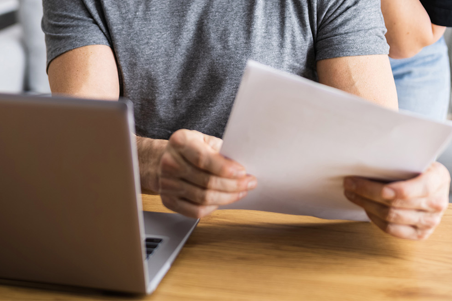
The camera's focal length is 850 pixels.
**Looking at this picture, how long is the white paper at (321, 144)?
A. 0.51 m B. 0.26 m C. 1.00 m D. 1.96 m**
B. 0.26 m

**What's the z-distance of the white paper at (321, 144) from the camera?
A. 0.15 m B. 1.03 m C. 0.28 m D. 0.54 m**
B. 1.03 m

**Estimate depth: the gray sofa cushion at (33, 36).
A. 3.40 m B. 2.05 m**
A. 3.40 m

